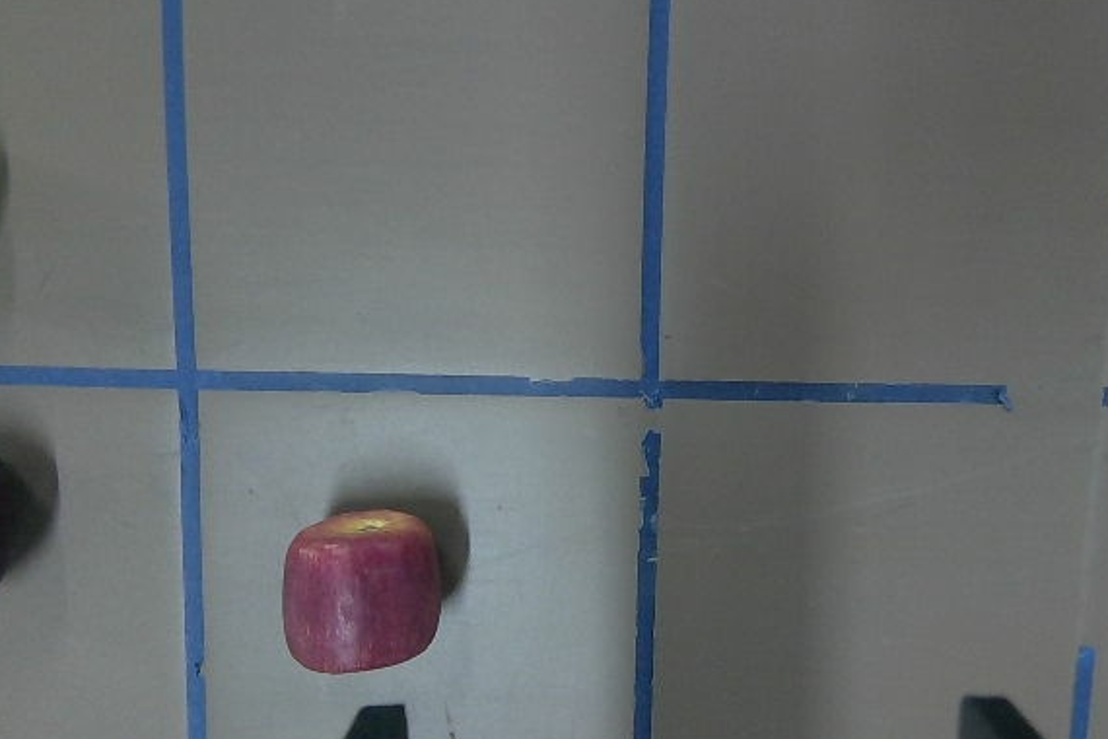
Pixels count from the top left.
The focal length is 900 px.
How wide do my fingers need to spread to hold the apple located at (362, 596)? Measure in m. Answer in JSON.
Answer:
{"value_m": 0.072}
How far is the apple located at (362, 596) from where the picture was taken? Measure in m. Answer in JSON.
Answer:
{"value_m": 0.411}
